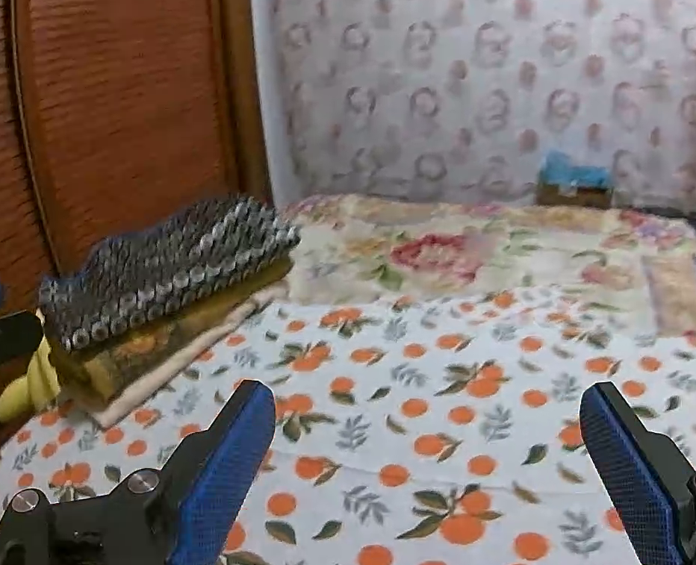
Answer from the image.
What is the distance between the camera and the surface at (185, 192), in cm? Approximately 128.8 cm.
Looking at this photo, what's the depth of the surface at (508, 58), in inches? Approximately 67.0 in.
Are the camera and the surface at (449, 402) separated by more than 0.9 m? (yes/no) No.
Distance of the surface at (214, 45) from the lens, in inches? Approximately 49.3 in.
